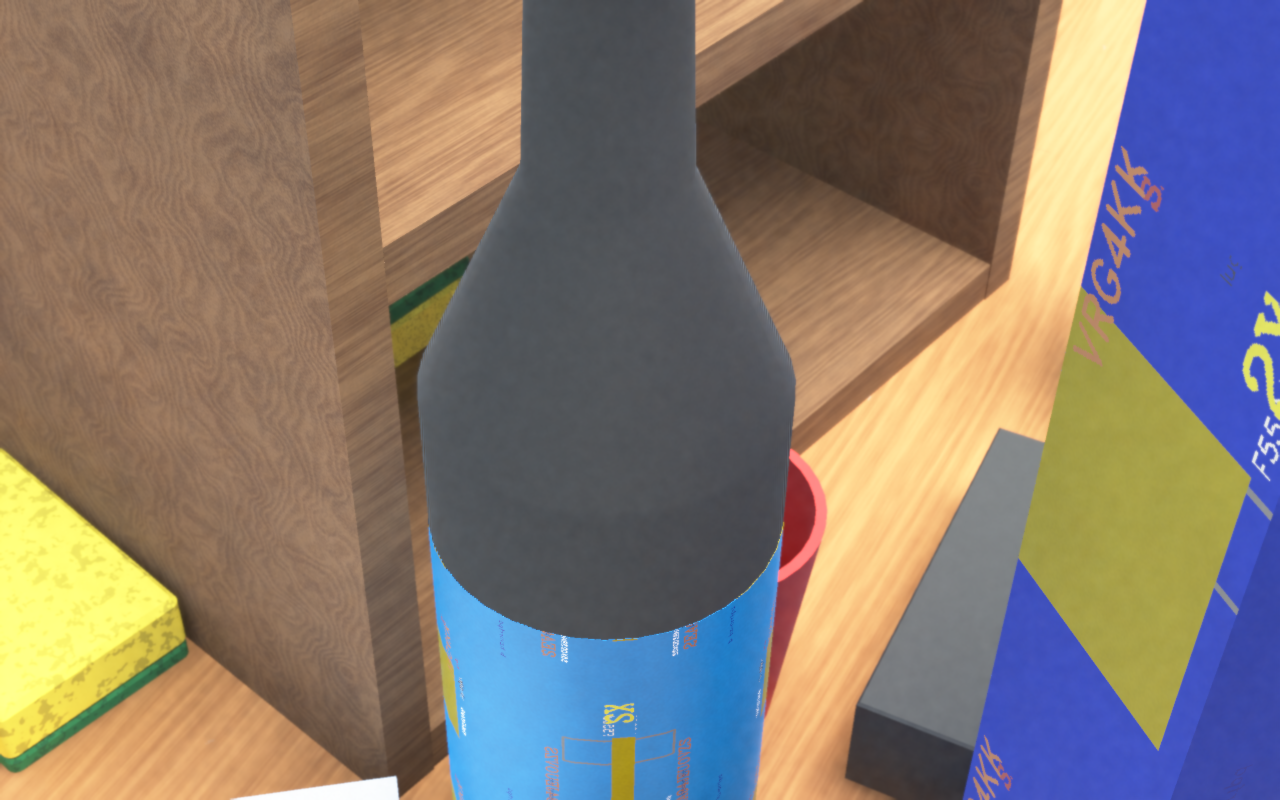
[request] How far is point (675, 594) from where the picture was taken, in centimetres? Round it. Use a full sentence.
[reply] The picture puts point (675, 594) at a depth of 36 centimetres.
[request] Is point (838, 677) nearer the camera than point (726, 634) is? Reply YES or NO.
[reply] NO
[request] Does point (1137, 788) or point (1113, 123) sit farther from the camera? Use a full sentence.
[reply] Of point (1137, 788) and point (1113, 123), the one sitting further away is point (1113, 123).
